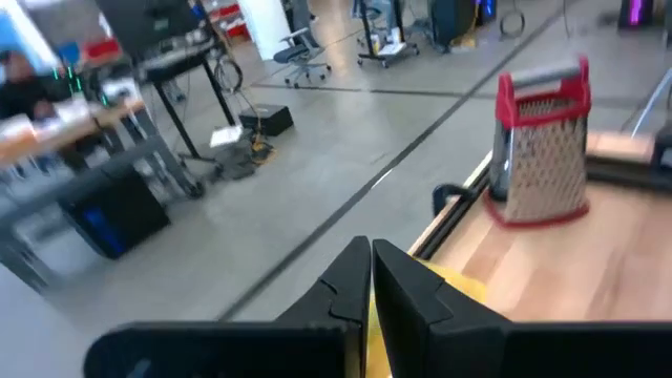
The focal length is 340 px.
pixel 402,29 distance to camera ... 14.1 feet.
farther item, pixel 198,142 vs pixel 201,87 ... Pixel 201,87.
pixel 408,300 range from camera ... 0.2 feet.
